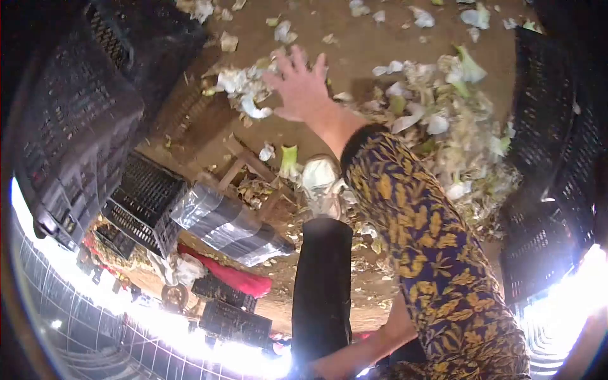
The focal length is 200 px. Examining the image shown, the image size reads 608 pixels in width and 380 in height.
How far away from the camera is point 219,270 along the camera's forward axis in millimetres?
1155

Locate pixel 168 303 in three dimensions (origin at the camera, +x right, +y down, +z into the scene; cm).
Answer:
(-177.6, 126.2, 169.0)

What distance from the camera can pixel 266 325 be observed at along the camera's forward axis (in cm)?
110.8

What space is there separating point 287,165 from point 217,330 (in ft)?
3.695

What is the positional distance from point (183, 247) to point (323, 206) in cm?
100.6

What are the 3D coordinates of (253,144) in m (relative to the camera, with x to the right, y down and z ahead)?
(-0.154, -0.154, 0.489)

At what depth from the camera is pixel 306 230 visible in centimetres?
48.0

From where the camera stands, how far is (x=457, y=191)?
1.229 ft

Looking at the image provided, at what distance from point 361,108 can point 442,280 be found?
37.9cm

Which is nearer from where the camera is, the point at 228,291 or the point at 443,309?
the point at 443,309

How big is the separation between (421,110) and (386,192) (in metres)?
0.306

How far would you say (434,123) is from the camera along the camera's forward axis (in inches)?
12.81

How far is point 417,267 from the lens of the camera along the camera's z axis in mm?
130

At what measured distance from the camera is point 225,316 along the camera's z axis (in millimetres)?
976

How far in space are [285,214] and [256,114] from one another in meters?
0.372

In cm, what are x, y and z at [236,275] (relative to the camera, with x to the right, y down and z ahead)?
(-50.0, 48.6, 116.7)

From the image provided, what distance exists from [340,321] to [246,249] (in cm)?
30.3

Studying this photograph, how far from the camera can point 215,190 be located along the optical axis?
356 mm

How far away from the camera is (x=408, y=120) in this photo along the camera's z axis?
33.3 cm
